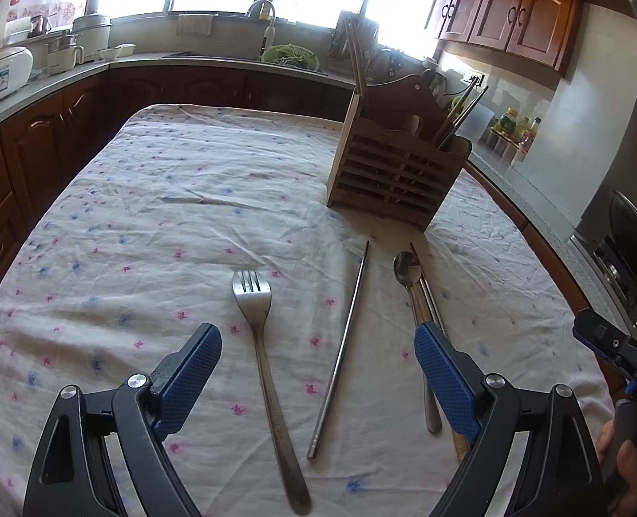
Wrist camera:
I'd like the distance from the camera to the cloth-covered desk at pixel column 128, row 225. 21.5cm
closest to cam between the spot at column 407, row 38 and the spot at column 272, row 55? the spot at column 272, row 55
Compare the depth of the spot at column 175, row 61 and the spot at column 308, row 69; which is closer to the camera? the spot at column 175, row 61
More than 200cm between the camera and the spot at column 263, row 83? no
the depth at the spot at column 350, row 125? 26.6cm
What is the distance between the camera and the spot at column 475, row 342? 23.0cm
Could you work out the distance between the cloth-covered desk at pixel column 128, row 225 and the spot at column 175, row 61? 110.8cm
